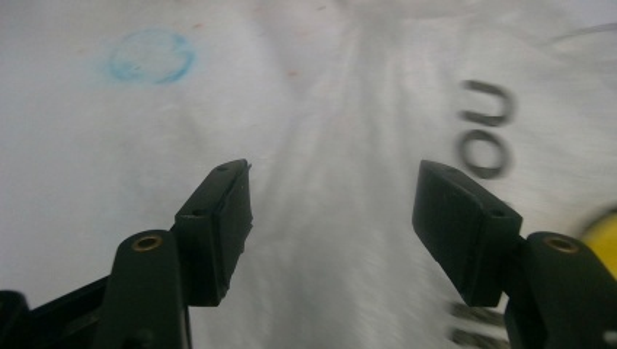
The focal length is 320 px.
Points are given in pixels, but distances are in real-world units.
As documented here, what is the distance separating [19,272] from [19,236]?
16 millimetres

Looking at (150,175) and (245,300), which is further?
(150,175)

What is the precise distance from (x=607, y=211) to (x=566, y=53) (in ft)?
0.37

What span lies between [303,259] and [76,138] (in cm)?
13.0

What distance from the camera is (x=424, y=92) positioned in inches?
7.24

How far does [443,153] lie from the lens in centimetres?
16.7

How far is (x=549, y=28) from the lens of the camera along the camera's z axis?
0.707ft

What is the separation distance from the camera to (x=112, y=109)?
0.549 ft

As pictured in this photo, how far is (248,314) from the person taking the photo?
13.1 cm

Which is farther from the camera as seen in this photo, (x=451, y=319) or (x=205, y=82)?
(x=205, y=82)

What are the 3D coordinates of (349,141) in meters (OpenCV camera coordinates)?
(0.022, -0.017, 0.169)

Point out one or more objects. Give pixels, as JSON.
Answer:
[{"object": "blue ring", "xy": [149, 55]}]

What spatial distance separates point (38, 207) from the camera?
144 millimetres

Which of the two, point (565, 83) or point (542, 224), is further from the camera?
point (565, 83)

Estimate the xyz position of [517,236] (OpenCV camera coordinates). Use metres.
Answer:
(0.047, 0.014, 0.071)

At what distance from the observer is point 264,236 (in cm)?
14.5

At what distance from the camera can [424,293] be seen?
0.456ft

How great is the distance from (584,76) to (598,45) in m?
0.04
